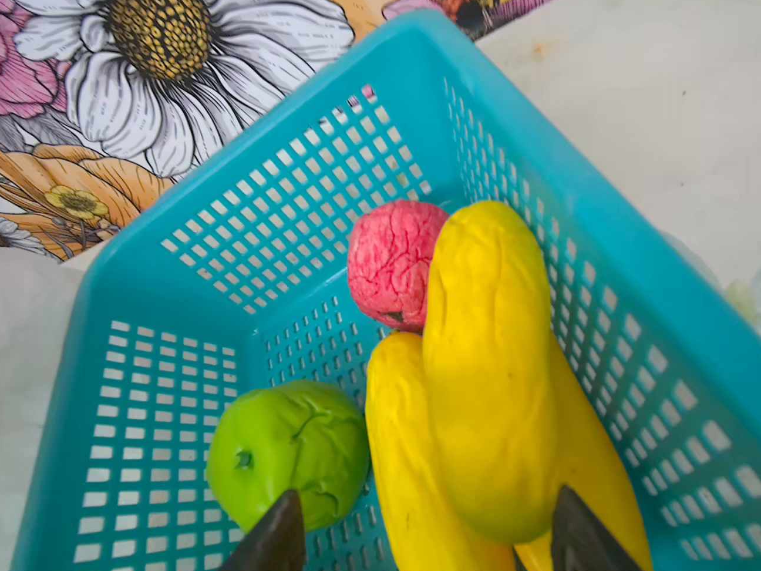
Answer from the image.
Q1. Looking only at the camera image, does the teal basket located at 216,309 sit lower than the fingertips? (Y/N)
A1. N.

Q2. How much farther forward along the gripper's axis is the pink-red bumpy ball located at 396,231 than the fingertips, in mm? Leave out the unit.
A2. 136

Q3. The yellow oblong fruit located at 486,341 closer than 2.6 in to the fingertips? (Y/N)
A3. Y.

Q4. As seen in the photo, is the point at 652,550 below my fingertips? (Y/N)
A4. Y.

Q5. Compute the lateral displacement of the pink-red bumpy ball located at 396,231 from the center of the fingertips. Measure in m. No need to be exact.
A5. left 0.02

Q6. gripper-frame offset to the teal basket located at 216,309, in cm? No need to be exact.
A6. left 16; down 6; forward 19

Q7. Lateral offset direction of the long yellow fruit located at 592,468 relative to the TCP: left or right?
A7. right

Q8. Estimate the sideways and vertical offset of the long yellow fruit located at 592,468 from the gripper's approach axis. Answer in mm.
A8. right 54; down 22

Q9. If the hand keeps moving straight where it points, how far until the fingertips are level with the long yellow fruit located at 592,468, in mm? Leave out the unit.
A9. 29

